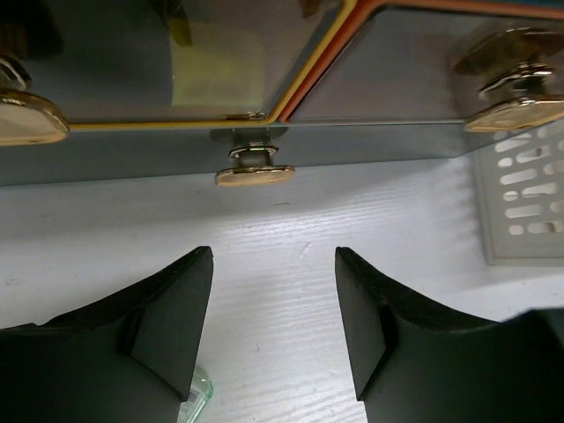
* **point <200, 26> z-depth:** 7 cm
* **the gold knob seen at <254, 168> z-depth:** 16 cm
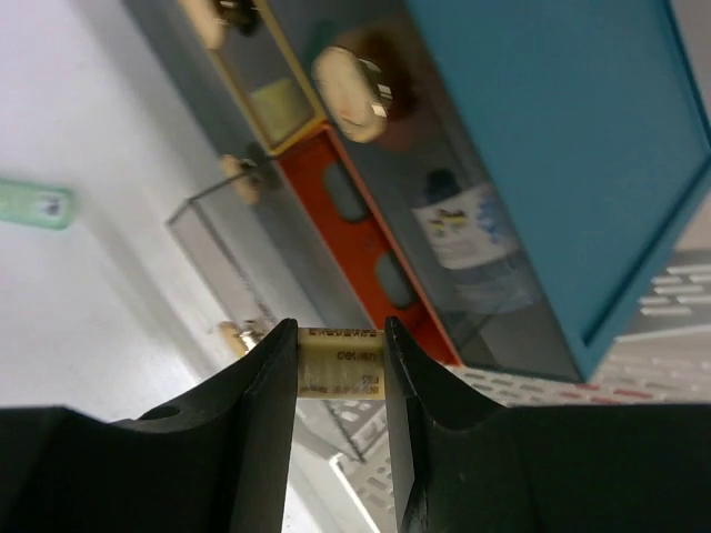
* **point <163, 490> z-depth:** 5 cm
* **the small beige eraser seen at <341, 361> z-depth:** 13 cm
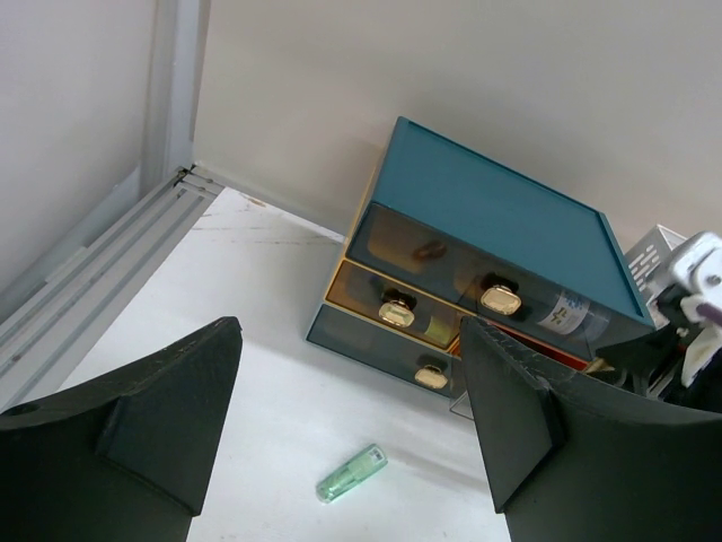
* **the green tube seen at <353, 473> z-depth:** 46 cm
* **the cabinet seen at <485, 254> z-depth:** 43 cm
